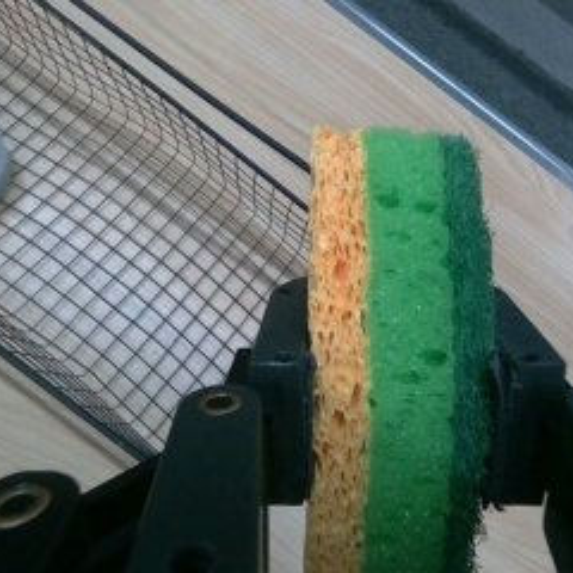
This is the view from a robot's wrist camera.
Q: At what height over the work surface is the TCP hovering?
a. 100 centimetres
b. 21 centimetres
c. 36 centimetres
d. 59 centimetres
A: b
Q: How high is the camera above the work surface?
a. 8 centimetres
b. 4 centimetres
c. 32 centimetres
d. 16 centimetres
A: c
